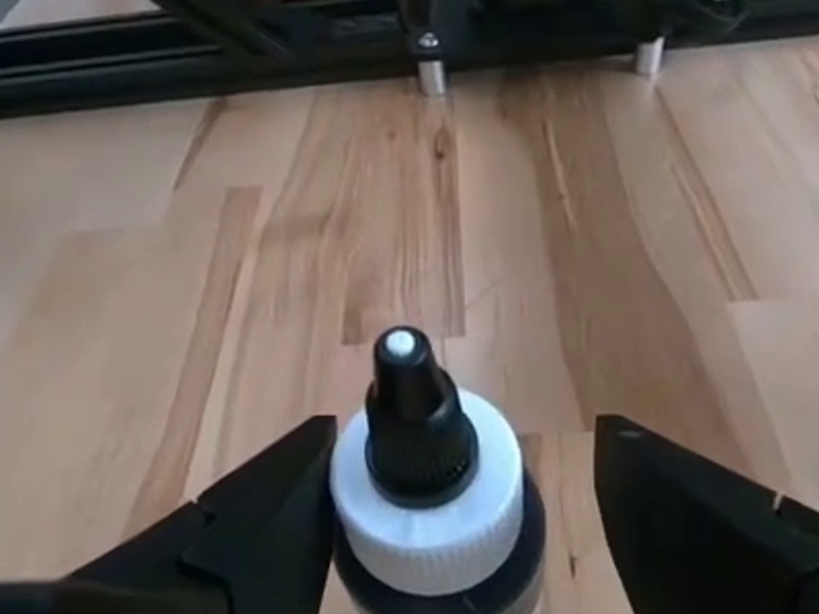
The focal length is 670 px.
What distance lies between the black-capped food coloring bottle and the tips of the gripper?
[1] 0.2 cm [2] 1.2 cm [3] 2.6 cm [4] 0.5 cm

3

